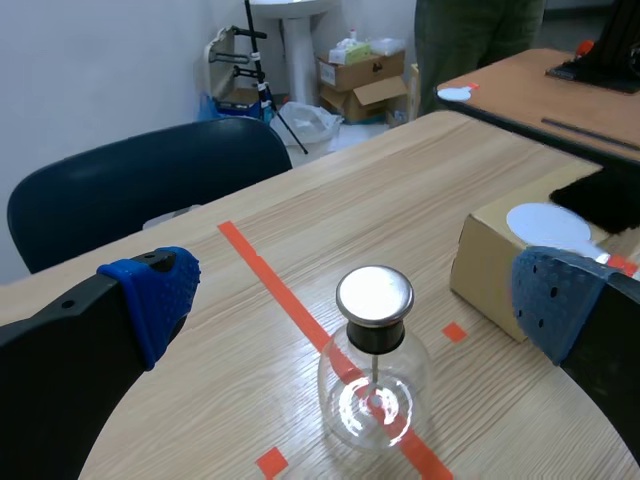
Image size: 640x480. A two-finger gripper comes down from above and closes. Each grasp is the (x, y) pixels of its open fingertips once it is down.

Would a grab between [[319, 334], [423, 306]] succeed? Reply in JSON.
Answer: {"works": true}

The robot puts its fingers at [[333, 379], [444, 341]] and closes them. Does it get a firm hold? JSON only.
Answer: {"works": false, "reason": "slips"}

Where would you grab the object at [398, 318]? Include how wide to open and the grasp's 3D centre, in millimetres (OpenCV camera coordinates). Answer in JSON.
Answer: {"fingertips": [[322, 317], [425, 323]], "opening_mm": 70, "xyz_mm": [34, 50, 269]}

